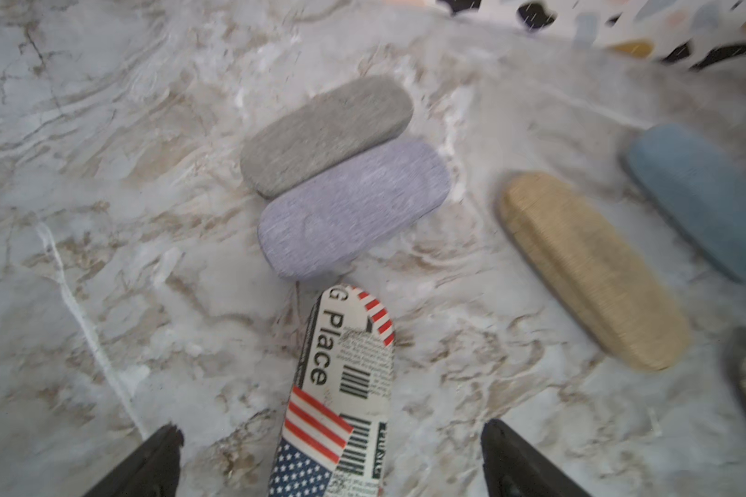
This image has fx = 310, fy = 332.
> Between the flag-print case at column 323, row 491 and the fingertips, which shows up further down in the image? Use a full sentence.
The flag-print case at column 323, row 491 is further down in the image.
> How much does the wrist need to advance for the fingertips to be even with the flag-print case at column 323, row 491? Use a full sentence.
The along-axis distance from the fingertips to the flag-print case at column 323, row 491 works out to 3.0 centimeters.
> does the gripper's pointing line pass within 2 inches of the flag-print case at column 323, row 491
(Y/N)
N.
